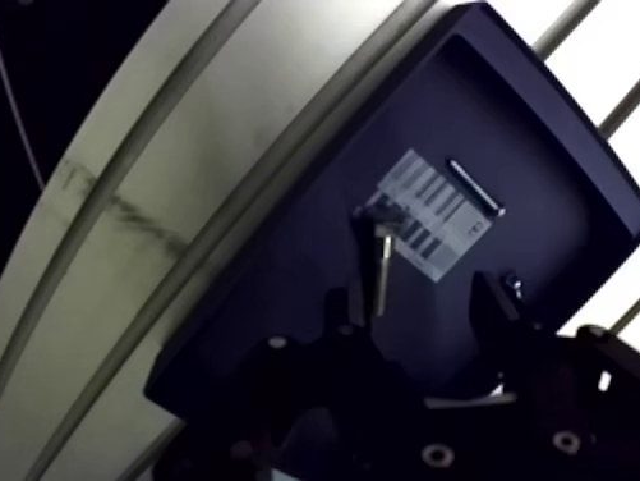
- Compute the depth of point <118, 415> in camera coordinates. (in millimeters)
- It's roughly 246 millimeters from the lens.
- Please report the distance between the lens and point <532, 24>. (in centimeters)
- 17.4 centimeters or so.
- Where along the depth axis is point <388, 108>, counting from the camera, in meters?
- Estimated at 0.180 meters.
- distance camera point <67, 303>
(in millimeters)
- It's about 217 millimeters away.
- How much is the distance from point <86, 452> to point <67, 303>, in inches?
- Just about 4.3 inches.
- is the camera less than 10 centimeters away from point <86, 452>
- Nope.
